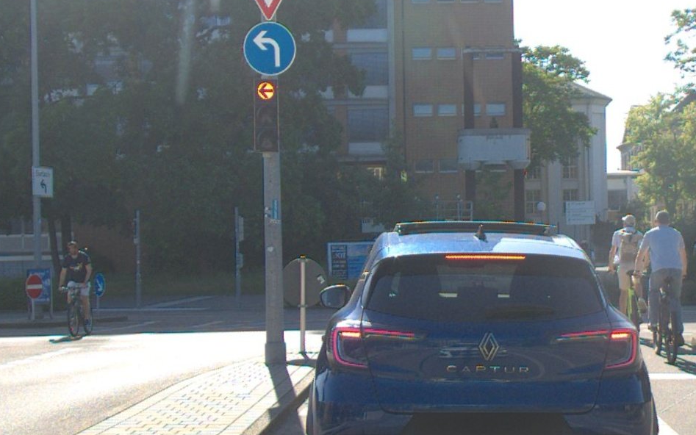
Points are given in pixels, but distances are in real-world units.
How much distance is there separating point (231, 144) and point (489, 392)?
166 feet

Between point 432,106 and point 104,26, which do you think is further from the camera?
point 432,106

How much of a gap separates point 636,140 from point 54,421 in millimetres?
70816

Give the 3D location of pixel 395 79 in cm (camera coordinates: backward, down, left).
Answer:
(-7970, -880, -321)

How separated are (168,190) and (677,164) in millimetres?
36475

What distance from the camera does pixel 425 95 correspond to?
79.6 m

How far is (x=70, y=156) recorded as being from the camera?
49703 mm

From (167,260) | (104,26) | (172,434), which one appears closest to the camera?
(172,434)

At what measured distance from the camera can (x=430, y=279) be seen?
5.77 meters

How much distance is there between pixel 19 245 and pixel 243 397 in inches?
2374

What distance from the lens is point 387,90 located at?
3150 inches

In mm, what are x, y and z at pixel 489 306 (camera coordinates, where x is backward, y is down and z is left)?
(-5676, 408, -677)

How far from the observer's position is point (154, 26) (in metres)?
52.0

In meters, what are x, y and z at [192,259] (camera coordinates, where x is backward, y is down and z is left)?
(-57.69, 1.93, 7.35)

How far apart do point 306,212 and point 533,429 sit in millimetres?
48712

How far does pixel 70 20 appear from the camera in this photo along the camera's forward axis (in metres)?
50.8

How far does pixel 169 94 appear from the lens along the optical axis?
5119cm

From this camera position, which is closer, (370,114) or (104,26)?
(104,26)

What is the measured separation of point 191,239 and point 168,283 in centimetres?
403

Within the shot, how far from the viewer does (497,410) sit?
551 cm

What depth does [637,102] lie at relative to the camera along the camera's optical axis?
76764mm

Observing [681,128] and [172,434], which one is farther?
[681,128]

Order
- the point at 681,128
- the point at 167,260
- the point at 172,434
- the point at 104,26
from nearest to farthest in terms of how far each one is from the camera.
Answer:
the point at 172,434, the point at 104,26, the point at 167,260, the point at 681,128
